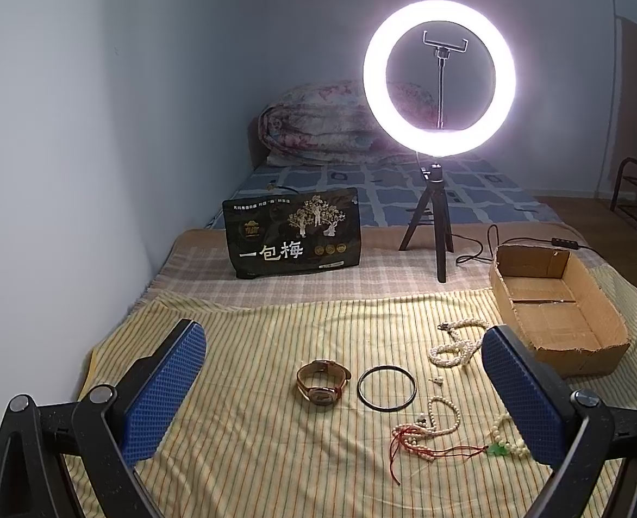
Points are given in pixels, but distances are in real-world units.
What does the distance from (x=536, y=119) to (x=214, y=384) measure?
2.039m

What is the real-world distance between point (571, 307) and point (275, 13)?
1727 mm

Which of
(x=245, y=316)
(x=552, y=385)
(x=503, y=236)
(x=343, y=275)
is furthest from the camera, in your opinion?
(x=503, y=236)

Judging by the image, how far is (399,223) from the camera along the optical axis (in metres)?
0.801

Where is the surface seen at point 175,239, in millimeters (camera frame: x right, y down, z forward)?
(-318, -37, 696)

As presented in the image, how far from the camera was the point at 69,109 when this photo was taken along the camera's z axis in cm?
33.3

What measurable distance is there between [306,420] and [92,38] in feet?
1.975

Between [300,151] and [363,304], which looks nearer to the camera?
[363,304]

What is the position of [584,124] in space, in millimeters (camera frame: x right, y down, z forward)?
(1653, -804, 1474)

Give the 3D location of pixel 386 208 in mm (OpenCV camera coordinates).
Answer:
(183, -133, 879)

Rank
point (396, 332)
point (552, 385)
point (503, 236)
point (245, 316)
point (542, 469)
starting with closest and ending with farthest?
point (552, 385)
point (542, 469)
point (396, 332)
point (245, 316)
point (503, 236)

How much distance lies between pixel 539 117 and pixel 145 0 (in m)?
1.985

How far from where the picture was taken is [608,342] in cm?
33.4

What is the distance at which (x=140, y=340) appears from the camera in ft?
1.443

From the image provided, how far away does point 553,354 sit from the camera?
30.7 centimetres

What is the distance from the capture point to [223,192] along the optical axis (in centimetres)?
99.2

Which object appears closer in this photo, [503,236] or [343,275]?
[343,275]

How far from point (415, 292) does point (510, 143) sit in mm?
1614

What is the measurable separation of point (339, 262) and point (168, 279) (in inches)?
12.74

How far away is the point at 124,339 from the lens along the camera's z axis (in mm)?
434

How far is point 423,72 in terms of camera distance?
1.452m

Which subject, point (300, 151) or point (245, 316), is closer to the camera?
point (245, 316)

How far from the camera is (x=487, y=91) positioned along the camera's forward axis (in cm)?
44.1
